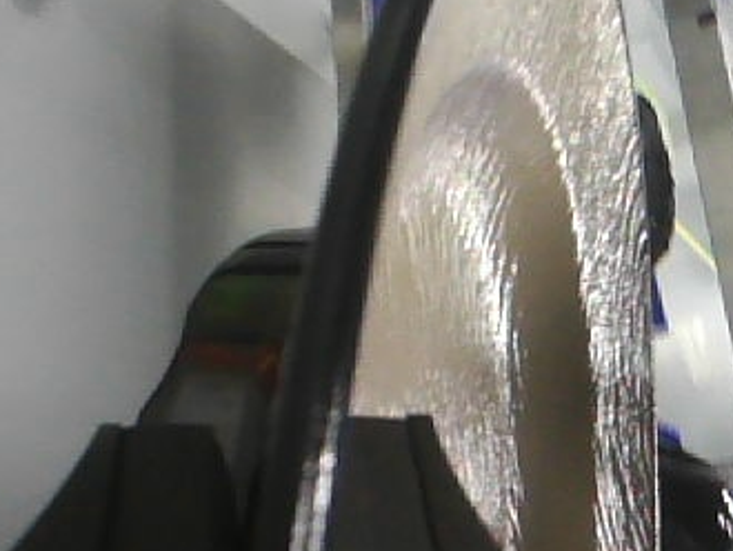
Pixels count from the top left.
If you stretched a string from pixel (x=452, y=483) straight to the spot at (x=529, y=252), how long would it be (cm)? It comes to 12.7 centimetres.
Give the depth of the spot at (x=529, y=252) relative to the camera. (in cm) That's 22.2 centimetres.
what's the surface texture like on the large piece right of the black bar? It has a rough, rippled texture with lots of bright glints.
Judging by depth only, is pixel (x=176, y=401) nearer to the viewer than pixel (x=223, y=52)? Yes
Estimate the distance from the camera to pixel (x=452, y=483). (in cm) It's 10.0 centimetres away.
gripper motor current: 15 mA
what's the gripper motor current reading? The gripper motor current reads 15 mA.
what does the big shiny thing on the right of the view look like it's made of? shiny metal or foil
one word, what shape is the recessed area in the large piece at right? oval
